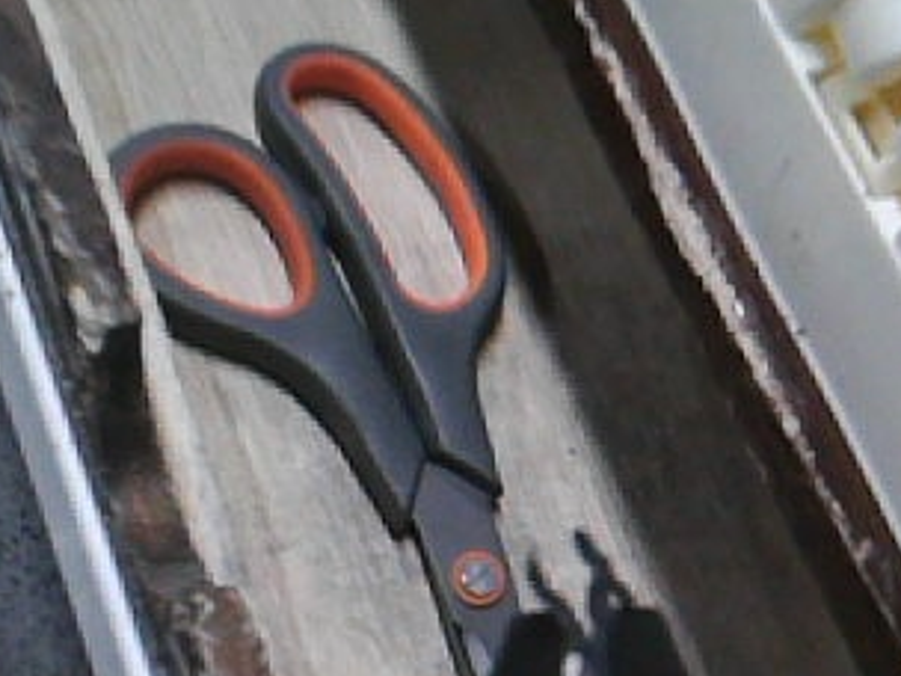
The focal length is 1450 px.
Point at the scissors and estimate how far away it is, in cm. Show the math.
Pixel: (377, 354)
Edge pixels: (258, 134), (517, 597)
Apparent size = √((517 − 258)² + (597 − 134)²) = 531 px
Real size ≈ 10.6 cm
Distance from the camera = focal length × real size ÷ apparent size = 1450 × 10.6 ÷ 531 = 28.9 cm
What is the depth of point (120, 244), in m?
0.207
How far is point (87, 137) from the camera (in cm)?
21.4
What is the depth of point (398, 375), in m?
0.273
